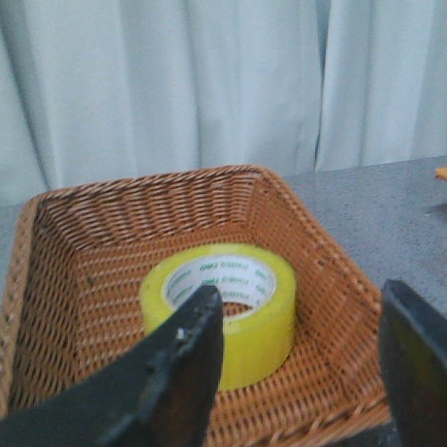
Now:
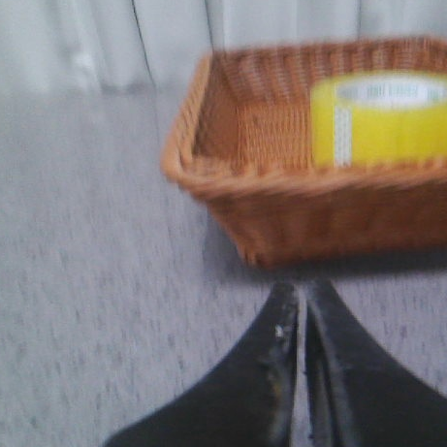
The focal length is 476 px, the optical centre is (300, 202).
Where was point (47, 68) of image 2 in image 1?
out of view
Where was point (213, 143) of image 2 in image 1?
[35, 369]
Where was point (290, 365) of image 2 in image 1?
on the gripper
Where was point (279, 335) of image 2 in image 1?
on the gripper
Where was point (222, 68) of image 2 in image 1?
[49, 214]
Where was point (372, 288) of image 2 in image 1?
out of view
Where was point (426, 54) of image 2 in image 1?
[260, 189]
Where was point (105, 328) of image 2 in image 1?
out of view
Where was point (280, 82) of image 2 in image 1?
[117, 221]
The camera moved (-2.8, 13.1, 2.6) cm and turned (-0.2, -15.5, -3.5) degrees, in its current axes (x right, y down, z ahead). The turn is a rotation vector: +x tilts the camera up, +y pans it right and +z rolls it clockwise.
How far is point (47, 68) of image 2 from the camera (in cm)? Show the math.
In image 1: out of view, so can't triangulate
Depth: about 58.4 cm
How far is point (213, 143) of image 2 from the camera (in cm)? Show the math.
In image 1: (35, 369)
Lens distortion: small
With the camera's turn undone = (35, 369) rotated by (0.2, 15.5, 3.5) degrees = (177, 339)
Parallax in y = 339 - 143 = 196 px
Pixels from centre = 339 - 202 = 137 px
Depth = (focal length * move down - pixels from centre * move ahead) / parallax = (476 * 13.1 - 137 * 2.6) / 196 = (6235.6 - 356.2) / 196 = 5879.4 / 196 = 30.0 cm
